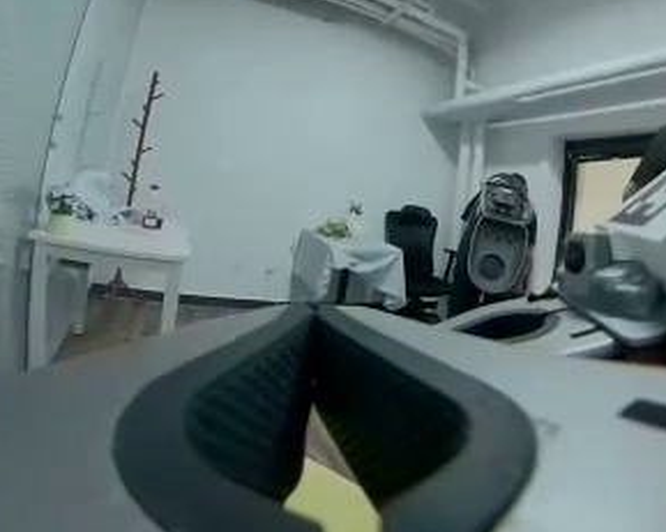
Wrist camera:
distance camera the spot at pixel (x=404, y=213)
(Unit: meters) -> It's roughly 3.413 m from the lens.
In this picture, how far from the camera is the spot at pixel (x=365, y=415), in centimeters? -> It's 10.0 cm away.
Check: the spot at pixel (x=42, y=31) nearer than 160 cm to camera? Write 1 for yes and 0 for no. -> 1
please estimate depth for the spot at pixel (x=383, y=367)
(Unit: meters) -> The spot at pixel (x=383, y=367) sits about 0.092 m away.
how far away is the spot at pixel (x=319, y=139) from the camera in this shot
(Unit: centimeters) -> Around 294.5 cm.
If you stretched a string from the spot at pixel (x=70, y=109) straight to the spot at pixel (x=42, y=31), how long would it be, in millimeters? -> It's about 500 mm.
